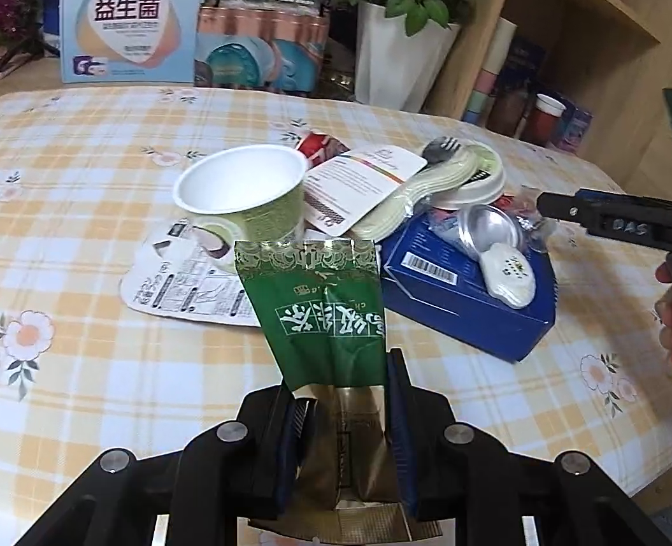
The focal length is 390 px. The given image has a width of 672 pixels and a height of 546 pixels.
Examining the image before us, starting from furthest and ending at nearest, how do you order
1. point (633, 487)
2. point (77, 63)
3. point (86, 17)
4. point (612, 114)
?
point (612, 114), point (77, 63), point (86, 17), point (633, 487)

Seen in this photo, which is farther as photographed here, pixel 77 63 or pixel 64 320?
pixel 77 63

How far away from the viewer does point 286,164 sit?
0.826 feet

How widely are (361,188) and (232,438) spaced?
0.800 feet

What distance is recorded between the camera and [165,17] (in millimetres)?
504

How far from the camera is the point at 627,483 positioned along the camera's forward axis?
8.05 inches

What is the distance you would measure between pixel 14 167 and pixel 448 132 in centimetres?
60.1

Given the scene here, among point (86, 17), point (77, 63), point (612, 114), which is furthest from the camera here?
point (612, 114)

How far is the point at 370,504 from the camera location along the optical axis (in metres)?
0.091

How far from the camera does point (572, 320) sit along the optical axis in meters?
0.319

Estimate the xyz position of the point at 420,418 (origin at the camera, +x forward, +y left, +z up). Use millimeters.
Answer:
(85, -19, -34)

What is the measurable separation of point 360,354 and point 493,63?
0.688m

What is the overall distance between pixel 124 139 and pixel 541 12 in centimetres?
101.3

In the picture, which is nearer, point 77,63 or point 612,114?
point 77,63

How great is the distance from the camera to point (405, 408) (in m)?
0.088

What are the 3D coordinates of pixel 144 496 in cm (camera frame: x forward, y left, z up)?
(6.3, 3.9, -4.6)

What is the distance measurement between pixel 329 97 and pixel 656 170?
778 mm

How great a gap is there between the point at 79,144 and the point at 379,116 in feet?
1.379

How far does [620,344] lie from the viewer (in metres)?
0.308

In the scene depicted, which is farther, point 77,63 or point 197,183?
point 77,63

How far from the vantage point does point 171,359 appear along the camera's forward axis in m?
0.214

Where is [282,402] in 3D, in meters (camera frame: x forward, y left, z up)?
(0.092, 0.013, -0.032)

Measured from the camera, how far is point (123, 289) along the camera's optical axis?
237 millimetres
